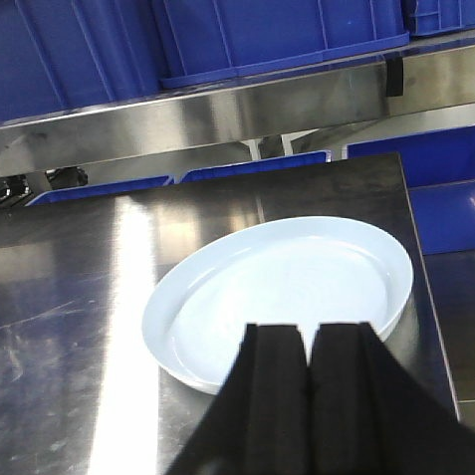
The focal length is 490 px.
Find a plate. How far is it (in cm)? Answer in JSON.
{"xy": [310, 271], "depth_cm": 37.6}
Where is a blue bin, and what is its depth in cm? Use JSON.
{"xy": [60, 54], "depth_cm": 59.2}
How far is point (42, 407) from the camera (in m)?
0.305
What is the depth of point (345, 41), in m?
0.621
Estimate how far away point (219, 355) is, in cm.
31.4
